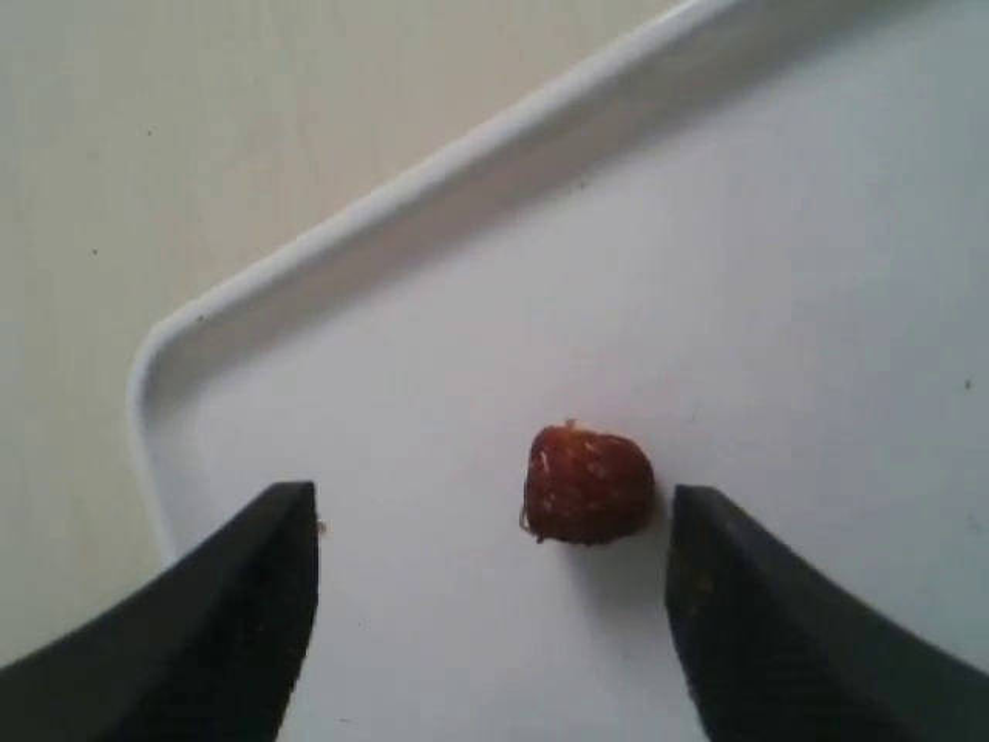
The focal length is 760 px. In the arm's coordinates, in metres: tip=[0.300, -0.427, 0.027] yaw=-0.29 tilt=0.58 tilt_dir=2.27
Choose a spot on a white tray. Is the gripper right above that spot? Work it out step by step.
White tray: pixel (713, 251)
Going straight down, the gripper lands at: (568, 498)
Gap right in the picture ≈ 0.021 m
Gap up in the picture ≈ 0.047 m
Picture right, in the arm's axes = (cos(yaw), sin(yaw)) = (cos(-0.29), sin(-0.29)) = (0.958, -0.286)
Picture up, in the arm's axes = (-sin(yaw), cos(yaw)) = (0.286, 0.958)
Move = gap right * picture right + gap up * picture up = 0.021 * (0.958, -0.286) + 0.047 * (0.286, 0.958) = (0.034, 0.039) m
New position = tip + move = (0.300, -0.427) + (0.034, 0.039) = (0.334, -0.388) m
Distance to move = sqrt(0.034^2 + 0.039^2) = 0.052 m
Lined up (within 0.02 m)? 0.052 >= 0.02, so no
